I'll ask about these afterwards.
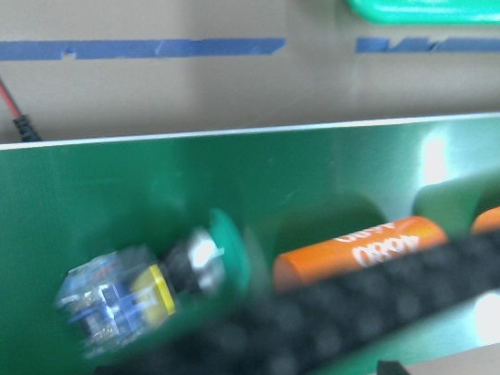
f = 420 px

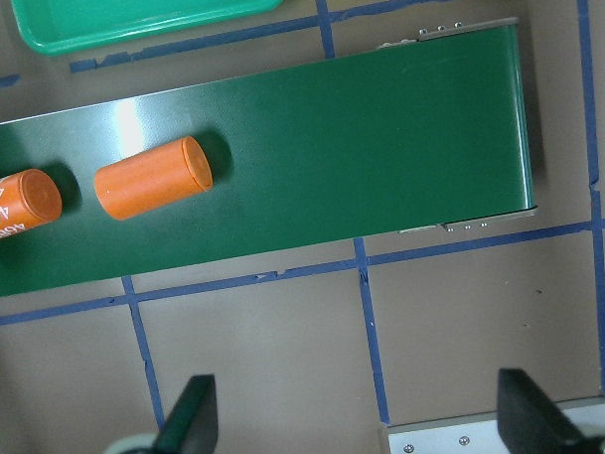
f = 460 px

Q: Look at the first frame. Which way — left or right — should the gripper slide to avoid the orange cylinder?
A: left
